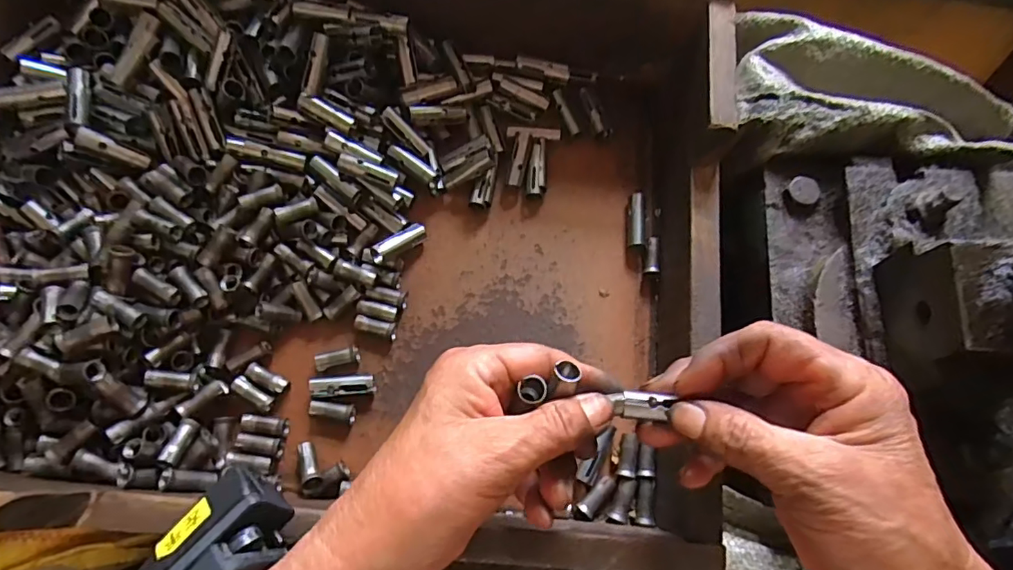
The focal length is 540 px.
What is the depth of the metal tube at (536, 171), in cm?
36.4
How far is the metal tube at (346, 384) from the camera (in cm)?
31.6
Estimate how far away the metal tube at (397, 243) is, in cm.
33.5
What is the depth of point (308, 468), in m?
0.296
